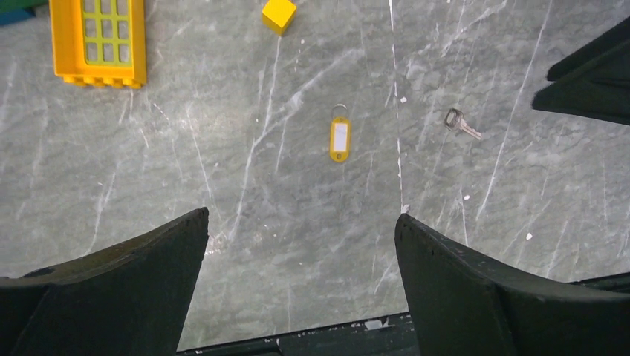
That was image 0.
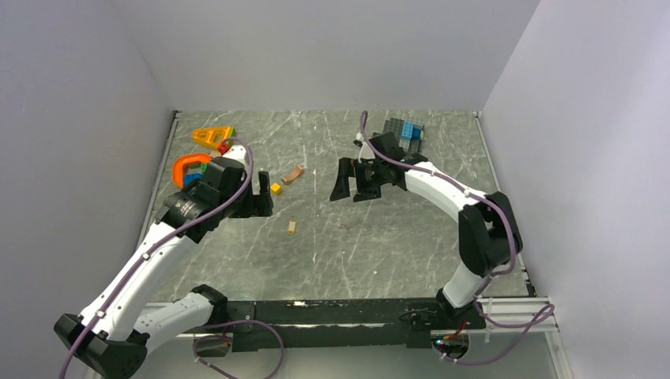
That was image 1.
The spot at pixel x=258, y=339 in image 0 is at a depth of 36.7 cm.
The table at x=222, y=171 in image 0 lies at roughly 33.8 cm from the camera.
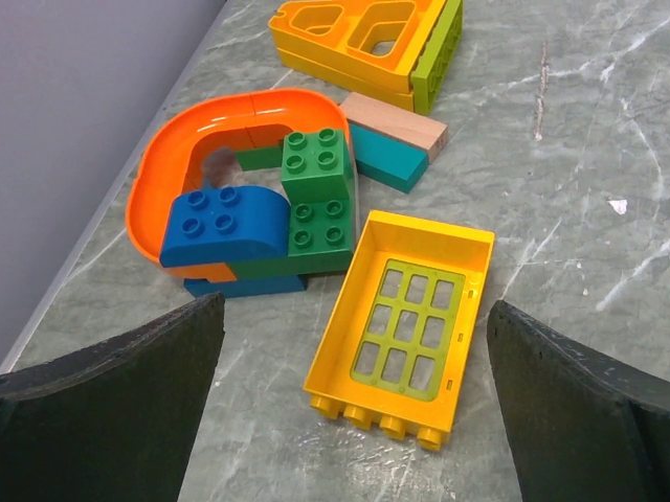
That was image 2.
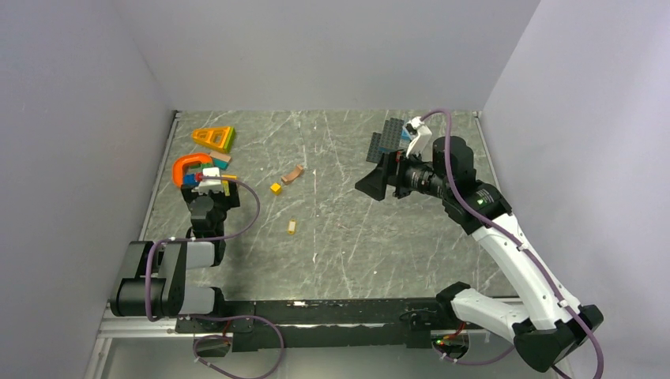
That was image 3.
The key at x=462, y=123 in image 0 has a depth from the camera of 37.7 cm.
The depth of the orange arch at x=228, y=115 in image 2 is 30.1 cm.
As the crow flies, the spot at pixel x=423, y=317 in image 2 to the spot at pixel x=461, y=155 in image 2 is 11.7 cm.
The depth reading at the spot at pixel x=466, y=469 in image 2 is 19.4 cm.
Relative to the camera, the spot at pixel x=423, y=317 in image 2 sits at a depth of 23.2 cm.
